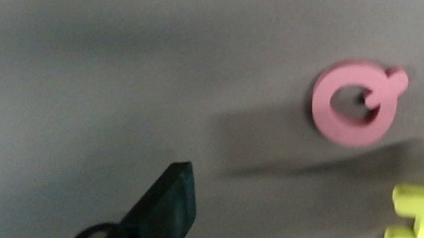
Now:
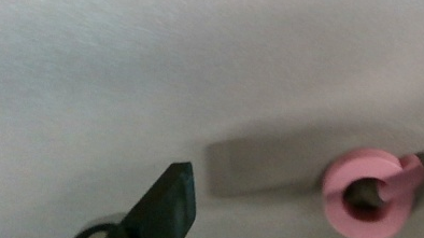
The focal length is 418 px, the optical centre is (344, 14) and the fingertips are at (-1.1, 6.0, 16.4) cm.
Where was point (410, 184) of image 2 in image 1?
[395, 92]
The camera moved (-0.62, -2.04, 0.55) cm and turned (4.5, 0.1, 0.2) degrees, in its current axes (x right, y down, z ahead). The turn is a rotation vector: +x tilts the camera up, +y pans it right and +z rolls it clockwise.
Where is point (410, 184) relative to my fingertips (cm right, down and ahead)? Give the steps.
In image 1: (395, 92)
Lens distortion: small
With the camera's turn undone = (395, 92) rotated by (-4.5, -0.1, -0.2) degrees = (396, 126)
Shift in y = 126 − 184 = -58 px
Pixels from centre = 126 − 14 = 112 px
Depth = (focal length × move down − pixels from centre × move ahead) ÷ shift = (418 × (-2.04) − 112 × 0.55) ÷ (-58) = (-852.72 − 61.6) ÷ (-58) = -914.32 ÷ (-58) = 15.8 cm
Right of the camera = (x − centre x) × depth ÷ focal length = (410 − 344) × 15.8 ÷ 418 = 2.5 cm
Down from the camera = (y − centre y) × depth ÷ focal length = (184 − 14) × 15.8 ÷ 418 = 6.4 cm
From the fingertips = (right, down, depth) − fingertips = (2.5, 6.4, 15.8) − (-1.1, 6.0, 16.4) = (3.6, 0.4, -0.6) cm
Between the fingers? maybe
